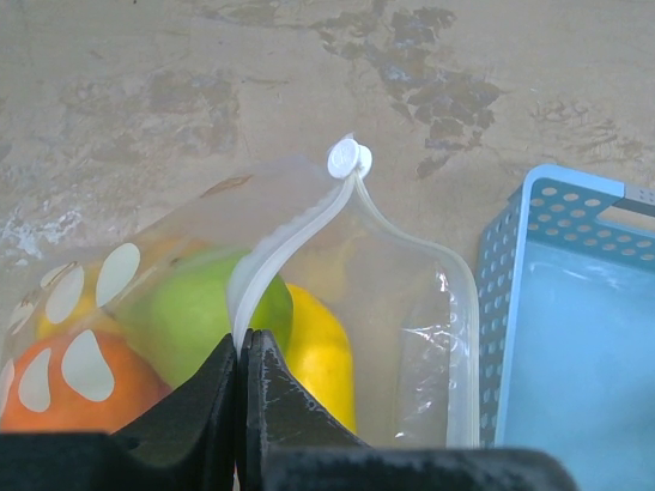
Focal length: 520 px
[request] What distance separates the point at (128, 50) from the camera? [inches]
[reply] 16.6 inches.
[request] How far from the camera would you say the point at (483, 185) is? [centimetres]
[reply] Looks like 42.9 centimetres.
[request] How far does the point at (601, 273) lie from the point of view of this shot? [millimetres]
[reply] Depth: 416 millimetres.
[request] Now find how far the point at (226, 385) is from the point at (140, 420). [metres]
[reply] Close to 0.023 metres.
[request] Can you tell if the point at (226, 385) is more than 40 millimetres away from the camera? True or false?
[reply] True
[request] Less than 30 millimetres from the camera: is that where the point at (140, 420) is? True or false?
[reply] False
